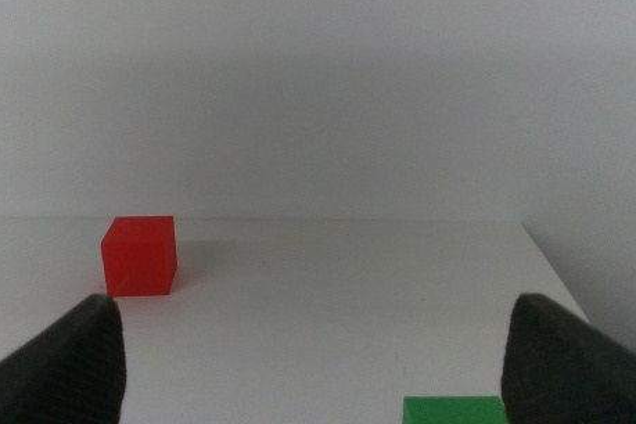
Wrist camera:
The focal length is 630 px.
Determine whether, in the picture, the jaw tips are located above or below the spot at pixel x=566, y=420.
above
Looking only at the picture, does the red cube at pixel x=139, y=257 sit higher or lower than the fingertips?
higher
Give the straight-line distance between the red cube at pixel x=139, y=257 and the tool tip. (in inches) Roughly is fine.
16 in
